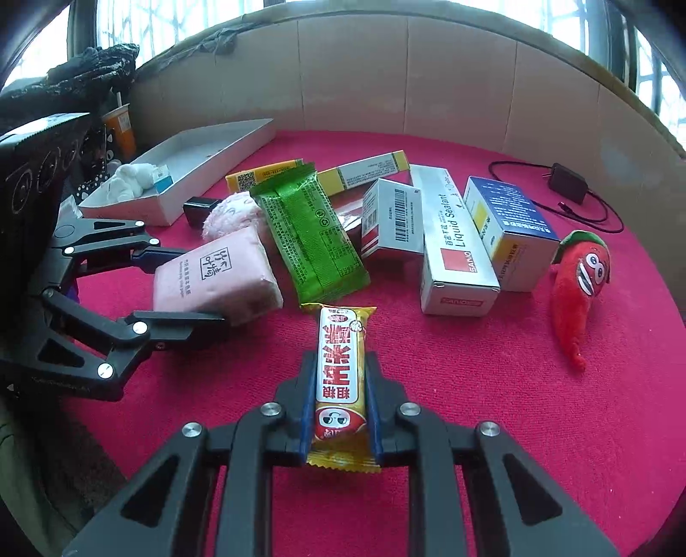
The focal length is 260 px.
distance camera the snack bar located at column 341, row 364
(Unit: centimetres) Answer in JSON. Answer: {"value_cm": 10.4}
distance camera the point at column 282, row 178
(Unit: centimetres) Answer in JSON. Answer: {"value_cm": 17.0}
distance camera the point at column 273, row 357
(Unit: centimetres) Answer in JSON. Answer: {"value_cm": 14.3}
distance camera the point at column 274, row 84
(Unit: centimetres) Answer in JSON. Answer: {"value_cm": 39.8}
